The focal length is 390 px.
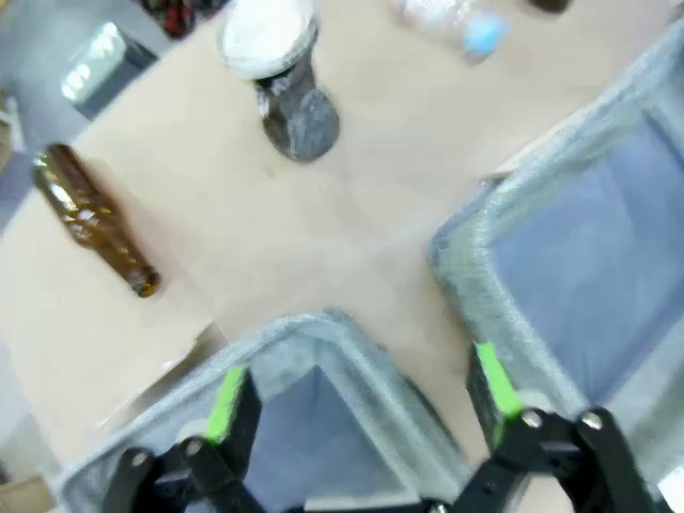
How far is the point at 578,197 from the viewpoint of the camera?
10.22 inches

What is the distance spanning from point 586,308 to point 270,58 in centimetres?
27.0

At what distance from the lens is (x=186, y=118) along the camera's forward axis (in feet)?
1.042

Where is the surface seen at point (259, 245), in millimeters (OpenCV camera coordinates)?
(-65, -13, 295)

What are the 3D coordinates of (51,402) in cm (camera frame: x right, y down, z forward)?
(-30.6, 14.7, 30.6)

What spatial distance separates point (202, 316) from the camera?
29.5 cm

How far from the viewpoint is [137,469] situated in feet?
0.260

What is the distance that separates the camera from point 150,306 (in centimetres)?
30.2

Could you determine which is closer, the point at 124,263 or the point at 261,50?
the point at 261,50

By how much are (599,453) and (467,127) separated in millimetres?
264

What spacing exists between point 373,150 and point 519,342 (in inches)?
7.38

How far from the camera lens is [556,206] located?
26.1 centimetres

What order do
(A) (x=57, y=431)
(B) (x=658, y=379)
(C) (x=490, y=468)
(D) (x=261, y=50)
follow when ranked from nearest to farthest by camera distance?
(C) (x=490, y=468) → (D) (x=261, y=50) → (B) (x=658, y=379) → (A) (x=57, y=431)

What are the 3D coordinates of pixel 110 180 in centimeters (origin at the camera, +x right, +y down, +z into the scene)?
(-22.4, -7.9, 32.2)

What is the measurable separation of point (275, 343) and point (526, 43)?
33.2 centimetres

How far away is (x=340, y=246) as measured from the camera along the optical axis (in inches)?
11.30

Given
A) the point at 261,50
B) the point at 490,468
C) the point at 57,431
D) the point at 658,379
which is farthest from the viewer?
the point at 57,431

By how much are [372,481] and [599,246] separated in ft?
0.821

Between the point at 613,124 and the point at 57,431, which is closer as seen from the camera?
the point at 613,124

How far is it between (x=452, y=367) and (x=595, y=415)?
0.616 ft

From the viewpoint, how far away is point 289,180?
29.7 cm

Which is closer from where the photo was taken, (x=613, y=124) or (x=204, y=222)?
(x=613, y=124)

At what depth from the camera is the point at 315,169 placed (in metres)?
0.296
